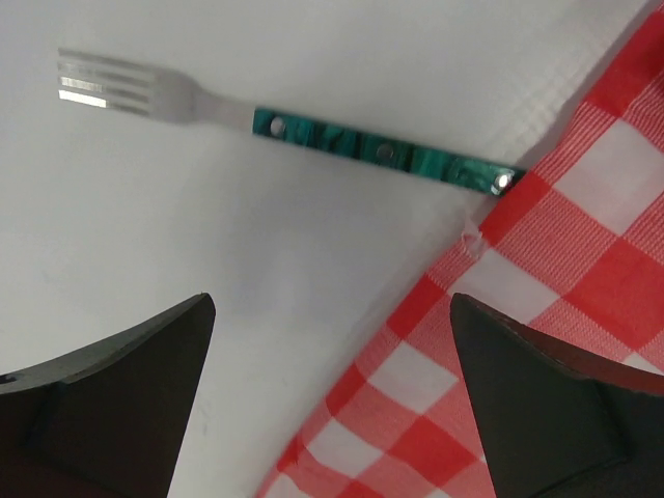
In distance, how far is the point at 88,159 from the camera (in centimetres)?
21.4

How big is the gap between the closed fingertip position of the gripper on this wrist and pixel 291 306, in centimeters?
5.3

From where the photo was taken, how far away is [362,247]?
17.7 cm

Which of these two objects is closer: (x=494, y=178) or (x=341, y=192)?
(x=494, y=178)

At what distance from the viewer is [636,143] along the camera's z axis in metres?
0.12

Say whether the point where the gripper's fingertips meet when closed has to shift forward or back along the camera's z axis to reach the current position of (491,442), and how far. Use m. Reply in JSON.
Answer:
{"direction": "back", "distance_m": 0.039}

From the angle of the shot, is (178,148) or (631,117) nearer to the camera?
(631,117)

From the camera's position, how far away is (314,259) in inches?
7.39

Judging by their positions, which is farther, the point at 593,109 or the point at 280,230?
the point at 280,230

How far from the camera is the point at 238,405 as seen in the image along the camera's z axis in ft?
0.78

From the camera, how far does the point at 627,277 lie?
13.8cm

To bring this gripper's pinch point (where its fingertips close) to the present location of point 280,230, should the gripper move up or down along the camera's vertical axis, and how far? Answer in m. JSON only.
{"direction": "up", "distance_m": 0.033}

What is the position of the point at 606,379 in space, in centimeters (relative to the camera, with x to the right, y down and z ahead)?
(5.0, 2.0, 7.0)

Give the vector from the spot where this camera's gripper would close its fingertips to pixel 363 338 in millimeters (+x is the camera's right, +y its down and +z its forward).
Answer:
(21, 17, 42)

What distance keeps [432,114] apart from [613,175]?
0.06m

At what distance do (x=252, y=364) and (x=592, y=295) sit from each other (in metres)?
0.16

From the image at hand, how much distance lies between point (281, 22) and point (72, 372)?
0.14m

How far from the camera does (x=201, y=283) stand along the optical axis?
216mm

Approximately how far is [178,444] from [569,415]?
104 mm

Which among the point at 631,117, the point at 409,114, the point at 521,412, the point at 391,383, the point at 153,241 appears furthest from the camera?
the point at 153,241

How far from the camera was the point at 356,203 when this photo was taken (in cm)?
17.2

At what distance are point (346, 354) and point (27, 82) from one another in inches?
8.42

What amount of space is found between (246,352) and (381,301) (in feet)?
0.28

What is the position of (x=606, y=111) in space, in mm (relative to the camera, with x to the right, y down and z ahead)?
(89, -49, 123)

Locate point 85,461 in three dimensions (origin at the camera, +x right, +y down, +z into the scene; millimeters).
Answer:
(-44, 36, 77)

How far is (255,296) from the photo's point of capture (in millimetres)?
207

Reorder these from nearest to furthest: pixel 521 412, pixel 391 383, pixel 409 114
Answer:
pixel 521 412, pixel 409 114, pixel 391 383
